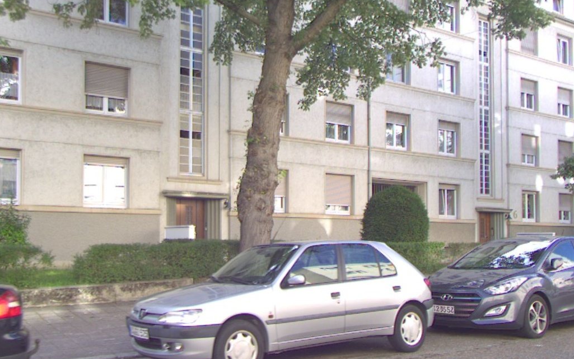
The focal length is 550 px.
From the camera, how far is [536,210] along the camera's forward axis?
109ft

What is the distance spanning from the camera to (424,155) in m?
27.8

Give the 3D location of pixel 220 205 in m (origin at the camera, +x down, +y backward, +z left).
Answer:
(0.95, -20.81, 2.54)

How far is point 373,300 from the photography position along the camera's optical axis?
672 centimetres

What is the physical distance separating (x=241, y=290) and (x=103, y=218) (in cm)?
1348

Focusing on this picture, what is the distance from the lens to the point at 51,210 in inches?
664

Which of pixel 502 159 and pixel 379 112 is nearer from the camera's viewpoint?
pixel 379 112

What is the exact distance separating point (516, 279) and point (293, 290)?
3817 millimetres

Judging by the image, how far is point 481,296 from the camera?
8.10 meters

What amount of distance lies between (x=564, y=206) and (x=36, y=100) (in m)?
30.9

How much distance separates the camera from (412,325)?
282 inches

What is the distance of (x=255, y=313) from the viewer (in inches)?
226

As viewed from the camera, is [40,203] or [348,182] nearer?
[40,203]

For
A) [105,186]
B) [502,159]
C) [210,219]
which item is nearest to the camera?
[105,186]

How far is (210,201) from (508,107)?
63.1 ft

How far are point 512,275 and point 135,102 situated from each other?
46.4 ft

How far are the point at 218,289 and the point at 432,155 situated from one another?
2398 centimetres

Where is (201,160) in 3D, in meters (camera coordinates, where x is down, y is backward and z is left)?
(-0.70, -20.75, 3.27)

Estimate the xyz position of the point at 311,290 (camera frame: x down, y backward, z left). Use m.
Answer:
(1.21, -6.25, -0.27)

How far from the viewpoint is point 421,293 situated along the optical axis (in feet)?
23.8

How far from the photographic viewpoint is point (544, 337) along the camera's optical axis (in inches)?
305

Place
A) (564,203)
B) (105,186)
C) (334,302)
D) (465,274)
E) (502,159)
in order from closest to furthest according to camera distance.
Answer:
(334,302) → (465,274) → (105,186) → (502,159) → (564,203)

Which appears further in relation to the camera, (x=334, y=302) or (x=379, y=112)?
(x=379, y=112)
